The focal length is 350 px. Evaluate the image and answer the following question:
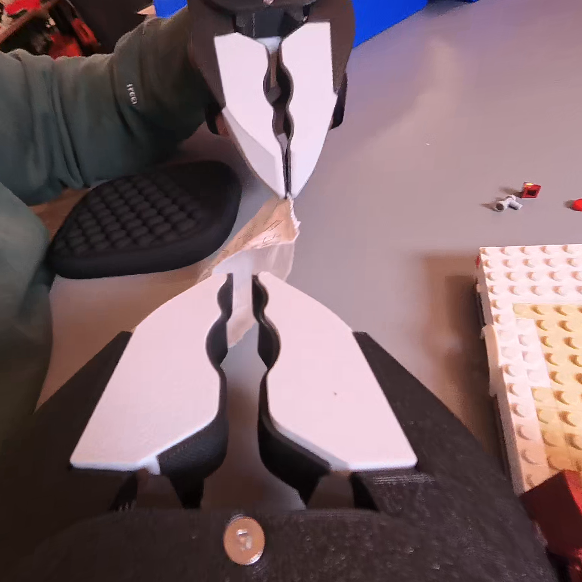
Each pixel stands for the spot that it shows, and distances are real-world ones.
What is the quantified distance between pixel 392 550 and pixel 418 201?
0.782 feet

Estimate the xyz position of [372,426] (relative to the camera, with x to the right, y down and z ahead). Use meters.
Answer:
(0.016, 0.028, 0.072)

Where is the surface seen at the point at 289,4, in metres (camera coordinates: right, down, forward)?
(-0.003, -0.152, 0.188)

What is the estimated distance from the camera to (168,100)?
0.314 meters

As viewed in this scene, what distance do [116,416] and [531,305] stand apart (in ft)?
0.581

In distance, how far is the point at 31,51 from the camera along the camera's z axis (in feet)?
10.454

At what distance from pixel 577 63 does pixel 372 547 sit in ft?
1.312

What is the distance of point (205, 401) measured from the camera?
0.073 m

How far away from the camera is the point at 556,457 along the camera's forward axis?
0.134 m

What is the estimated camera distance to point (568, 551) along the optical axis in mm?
109

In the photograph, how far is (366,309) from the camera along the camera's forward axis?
0.688ft

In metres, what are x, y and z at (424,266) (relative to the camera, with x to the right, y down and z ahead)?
(0.077, -0.014, 0.221)

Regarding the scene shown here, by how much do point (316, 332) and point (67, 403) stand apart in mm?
63

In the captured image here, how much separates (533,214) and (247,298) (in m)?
0.180

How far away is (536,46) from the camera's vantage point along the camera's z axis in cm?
34.2

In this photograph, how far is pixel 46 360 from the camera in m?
0.232

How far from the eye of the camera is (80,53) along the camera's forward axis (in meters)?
3.367

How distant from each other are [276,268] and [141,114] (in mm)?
274
